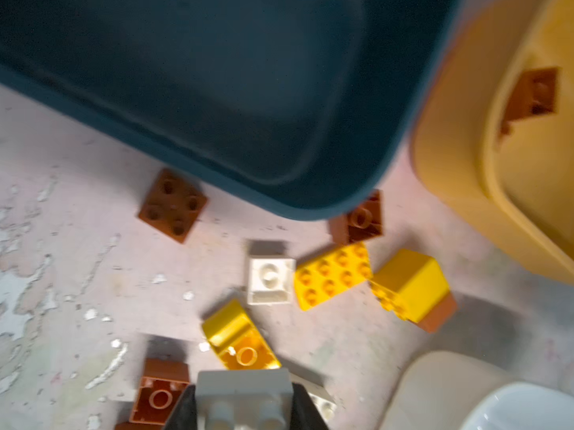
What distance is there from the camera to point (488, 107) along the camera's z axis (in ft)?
0.574

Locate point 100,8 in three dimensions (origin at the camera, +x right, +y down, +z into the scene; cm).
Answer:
(-10.0, -10.3, 13.7)

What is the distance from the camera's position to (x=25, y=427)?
0.465ft

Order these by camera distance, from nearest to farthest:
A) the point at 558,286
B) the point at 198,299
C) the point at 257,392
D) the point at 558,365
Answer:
the point at 257,392, the point at 198,299, the point at 558,286, the point at 558,365

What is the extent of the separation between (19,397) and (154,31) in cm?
22.8

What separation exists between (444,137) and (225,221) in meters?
0.155

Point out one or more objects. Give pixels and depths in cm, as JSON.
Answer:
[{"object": "cream-white lego", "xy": [242, 419], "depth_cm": 7.7}]

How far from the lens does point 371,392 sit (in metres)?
0.259

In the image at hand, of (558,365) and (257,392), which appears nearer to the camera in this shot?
(257,392)

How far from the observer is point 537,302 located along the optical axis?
1.103 ft

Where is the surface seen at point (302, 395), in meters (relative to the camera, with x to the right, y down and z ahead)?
(0.005, 0.053, 0.082)

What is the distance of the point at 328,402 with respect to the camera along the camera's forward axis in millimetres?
219

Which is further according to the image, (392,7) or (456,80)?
(456,80)

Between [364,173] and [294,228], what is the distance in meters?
0.070

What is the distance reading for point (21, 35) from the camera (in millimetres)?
124

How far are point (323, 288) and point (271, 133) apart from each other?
0.114 m

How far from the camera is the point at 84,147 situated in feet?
0.466

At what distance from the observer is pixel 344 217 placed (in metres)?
0.190
